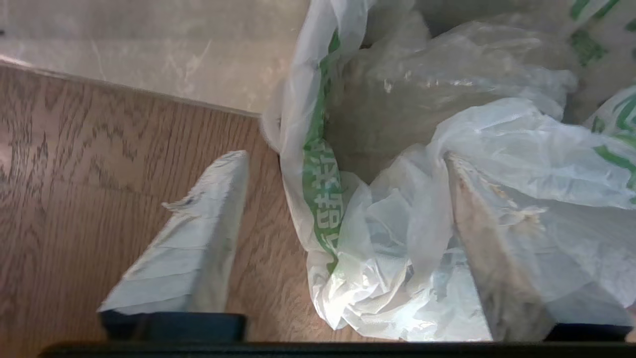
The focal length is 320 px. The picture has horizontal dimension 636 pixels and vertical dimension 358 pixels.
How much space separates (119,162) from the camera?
40.4 cm

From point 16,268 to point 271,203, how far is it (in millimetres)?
324

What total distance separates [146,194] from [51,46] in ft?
0.699

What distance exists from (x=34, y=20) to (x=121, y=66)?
11.3cm

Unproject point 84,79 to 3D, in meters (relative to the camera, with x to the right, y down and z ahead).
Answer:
(-0.293, -0.128, 0.397)

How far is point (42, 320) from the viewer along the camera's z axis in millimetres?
401

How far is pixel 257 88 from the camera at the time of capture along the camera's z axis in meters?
0.420

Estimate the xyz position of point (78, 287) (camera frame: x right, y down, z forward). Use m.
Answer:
(-0.306, 0.133, 0.404)

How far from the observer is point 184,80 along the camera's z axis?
0.409 metres

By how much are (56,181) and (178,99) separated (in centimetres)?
18.2

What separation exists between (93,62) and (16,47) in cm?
8.8

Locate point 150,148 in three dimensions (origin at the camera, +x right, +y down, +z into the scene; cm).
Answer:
(-21.6, -4.3, 40.7)

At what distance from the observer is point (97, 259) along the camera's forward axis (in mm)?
404

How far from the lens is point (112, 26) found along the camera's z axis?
1.310ft

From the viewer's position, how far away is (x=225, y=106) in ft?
1.364

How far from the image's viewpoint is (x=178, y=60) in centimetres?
40.8

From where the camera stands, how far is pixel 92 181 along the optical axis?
1.317ft

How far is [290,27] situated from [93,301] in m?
0.436
